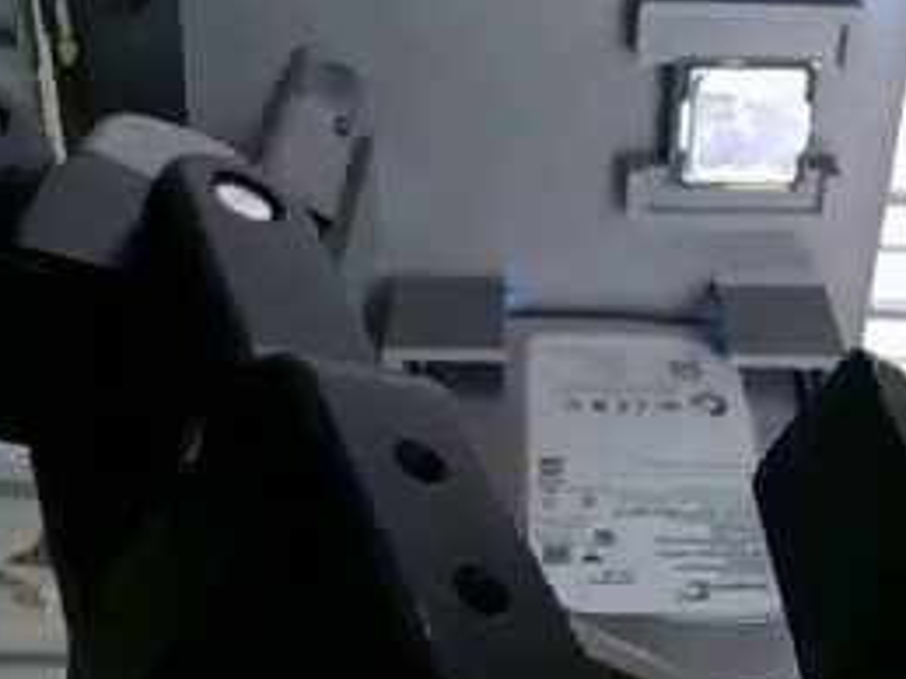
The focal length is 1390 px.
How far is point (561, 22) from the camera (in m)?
0.36
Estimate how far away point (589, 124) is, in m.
0.37
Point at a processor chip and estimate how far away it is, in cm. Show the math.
Location: (739, 113)
Opposite edges: (676, 127), (809, 127)
Apparent size = 809 - 676 = 133 px
Real size ≈ 3.5 cm
Distance = focal length * real size / apparent size = 1390 * 3.5 / 133 = 36.6 cm
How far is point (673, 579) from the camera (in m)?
0.32
